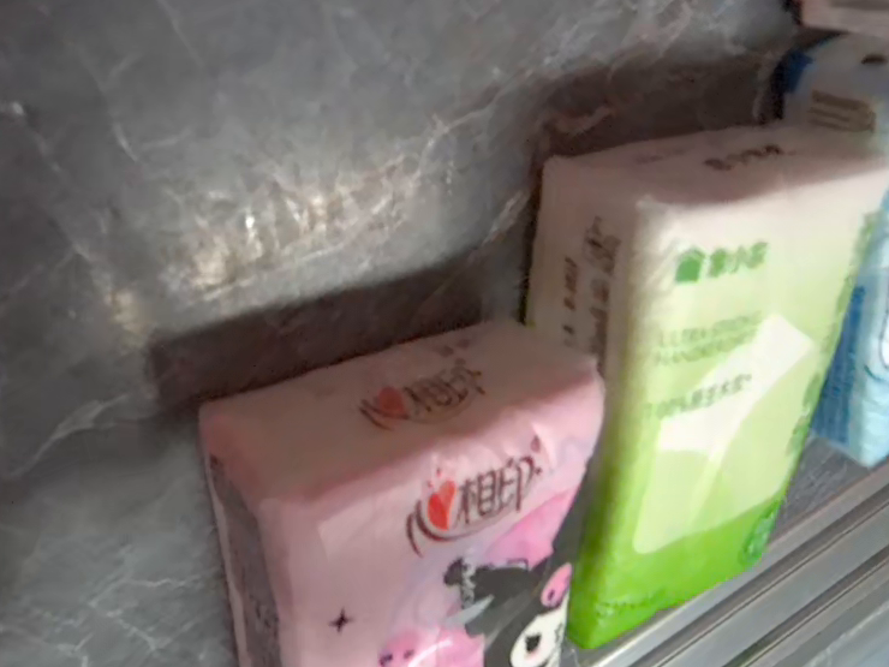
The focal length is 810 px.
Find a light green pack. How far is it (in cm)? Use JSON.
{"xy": [697, 250], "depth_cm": 10.7}
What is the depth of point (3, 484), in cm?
10.4
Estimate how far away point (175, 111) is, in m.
0.09
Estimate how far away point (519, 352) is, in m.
0.12
